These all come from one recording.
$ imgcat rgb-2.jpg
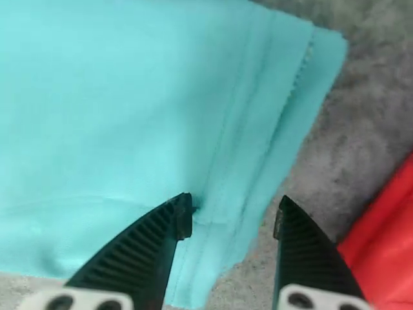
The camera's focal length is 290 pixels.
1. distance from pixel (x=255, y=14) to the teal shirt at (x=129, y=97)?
5.9 cm
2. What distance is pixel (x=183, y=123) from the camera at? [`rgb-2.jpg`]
12.7 cm
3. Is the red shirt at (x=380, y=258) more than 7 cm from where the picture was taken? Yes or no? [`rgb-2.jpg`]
Yes
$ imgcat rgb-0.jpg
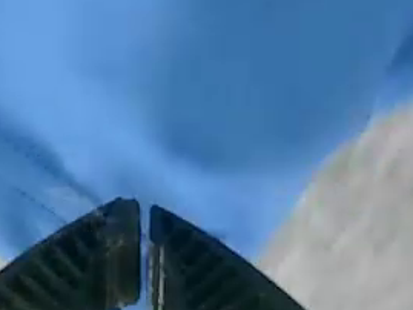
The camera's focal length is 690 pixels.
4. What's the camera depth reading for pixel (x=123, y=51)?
15.1 cm
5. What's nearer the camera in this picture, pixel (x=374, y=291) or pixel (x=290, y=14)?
Pixel (x=290, y=14)
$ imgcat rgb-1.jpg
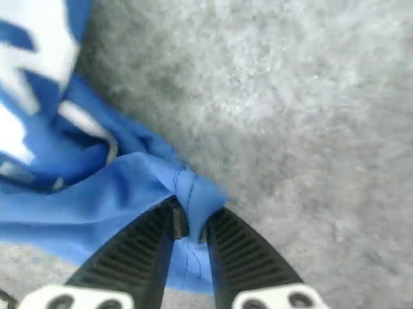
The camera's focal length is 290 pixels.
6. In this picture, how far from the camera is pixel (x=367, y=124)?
12.1 cm
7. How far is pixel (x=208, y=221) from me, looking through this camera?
11.9 cm
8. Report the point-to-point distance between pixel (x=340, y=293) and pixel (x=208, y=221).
11.8 cm
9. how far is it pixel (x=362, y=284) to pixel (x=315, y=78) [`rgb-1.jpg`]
13.3 cm
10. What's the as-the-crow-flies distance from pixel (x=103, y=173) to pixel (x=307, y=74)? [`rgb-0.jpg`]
5.7 cm
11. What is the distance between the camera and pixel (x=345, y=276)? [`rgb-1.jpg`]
17.2 cm
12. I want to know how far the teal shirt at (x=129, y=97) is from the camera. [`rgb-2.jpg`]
12.2 cm
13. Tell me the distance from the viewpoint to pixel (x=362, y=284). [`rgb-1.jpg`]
17.4 cm
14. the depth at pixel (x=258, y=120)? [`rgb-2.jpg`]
12.3 cm
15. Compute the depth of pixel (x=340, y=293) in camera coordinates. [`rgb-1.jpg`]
18.1 cm
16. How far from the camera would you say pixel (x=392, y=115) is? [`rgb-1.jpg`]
11.7 cm
